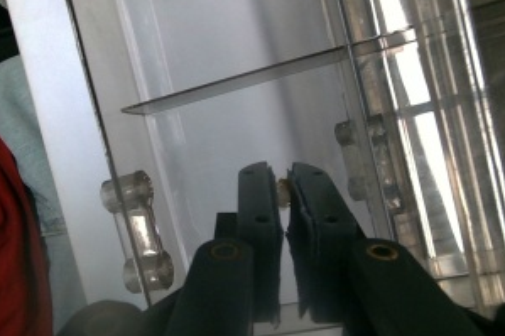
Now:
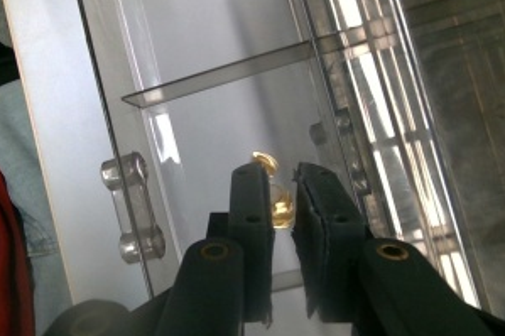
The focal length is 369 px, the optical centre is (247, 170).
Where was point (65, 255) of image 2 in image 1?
[74, 250]
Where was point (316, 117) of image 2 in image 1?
[343, 116]
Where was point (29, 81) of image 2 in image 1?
[29, 66]
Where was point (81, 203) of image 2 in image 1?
[89, 198]
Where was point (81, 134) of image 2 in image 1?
[87, 124]
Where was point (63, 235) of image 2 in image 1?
[71, 230]
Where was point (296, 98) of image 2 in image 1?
[320, 90]
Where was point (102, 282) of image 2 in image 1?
[112, 279]
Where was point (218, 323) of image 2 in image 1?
on the gripper
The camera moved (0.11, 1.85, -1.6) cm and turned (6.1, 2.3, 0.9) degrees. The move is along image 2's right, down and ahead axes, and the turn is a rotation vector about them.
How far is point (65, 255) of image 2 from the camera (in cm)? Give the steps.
In image 1: (74, 250)
Lens distortion: small
Corrected for the turn = (74, 250) rotated by (-6.1, -2.3, -0.9) degrees = (52, 297)
Disparity in y = 297 - 255 = 42 px
Pixels from centre = 297 - 170 = 127 px
Depth = (focal length * move down - pixels from centre * move ahead) / disparity = (369 * 1.85 - 127 * (-1.6)) / 42 = (682.65 - (-203.2)) / 42 = 885.85 / 42 = 21.1 cm
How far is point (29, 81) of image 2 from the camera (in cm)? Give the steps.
In image 1: (29, 66)
Lens distortion: small
Corrected for the turn = (29, 66) rotated by (-6.1, -2.3, -0.9) degrees = (13, 109)
Disparity in y = 109 - 81 = 28 px
Pixels from centre = 109 - 170 = -61 px
Depth = (focal length * move down - pixels from centre * move ahead) / disparity = (369 * 1.85 - (-61) * (-1.6)) / 28 = (682.65 - 97.6) / 28 = 585.05 / 28 = 20.9 cm
